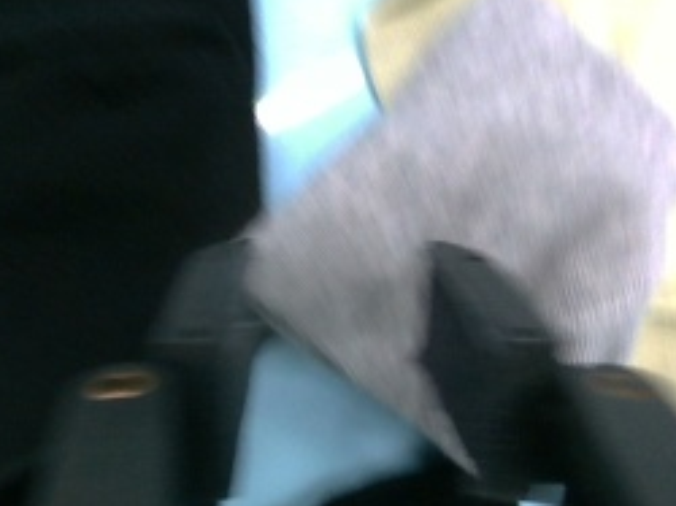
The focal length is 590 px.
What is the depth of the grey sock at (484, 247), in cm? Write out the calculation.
Actual size ≈ 6.7 cm
Edges: (358, 380), (639, 84)
Size in the image = sqrt((639 - 358)^2 + (380 - 84)^2) = 408 px
Depth = focal length * actual size / size in the image = 590 * 6.7 / 408 = 9.7 cm
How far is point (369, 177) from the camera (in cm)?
9.5
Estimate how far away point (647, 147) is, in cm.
9.9
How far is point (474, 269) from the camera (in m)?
0.09
